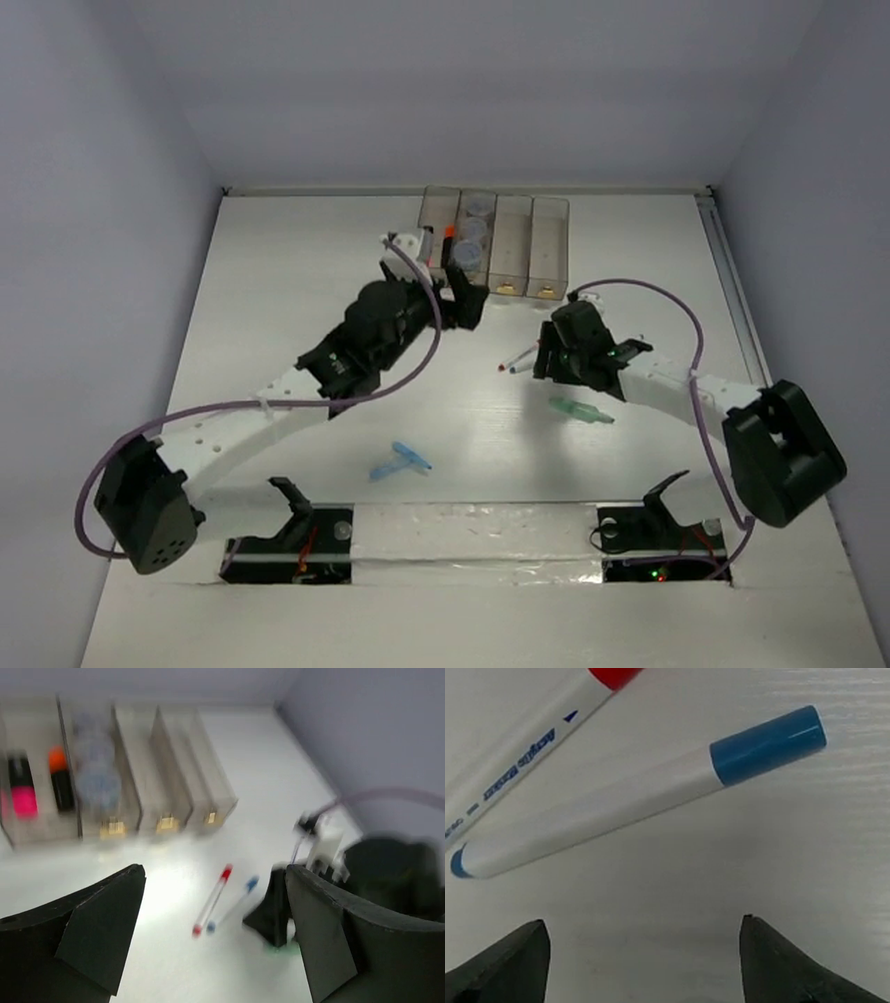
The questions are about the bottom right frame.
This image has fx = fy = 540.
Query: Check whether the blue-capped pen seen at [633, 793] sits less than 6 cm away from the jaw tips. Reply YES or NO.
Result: YES.
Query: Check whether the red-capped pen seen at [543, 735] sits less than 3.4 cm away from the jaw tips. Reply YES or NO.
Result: NO.
